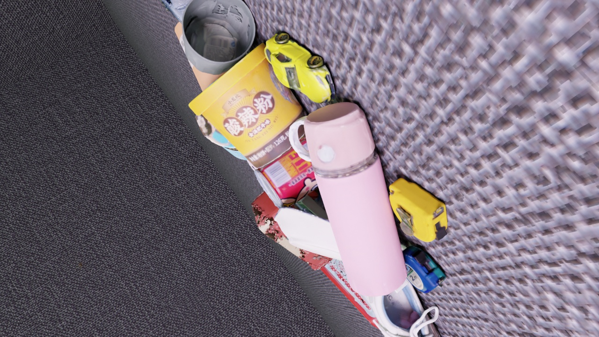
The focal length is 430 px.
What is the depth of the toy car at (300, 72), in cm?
44.0
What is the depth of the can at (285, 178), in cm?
56.3
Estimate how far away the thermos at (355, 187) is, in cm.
43.8
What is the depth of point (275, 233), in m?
0.720
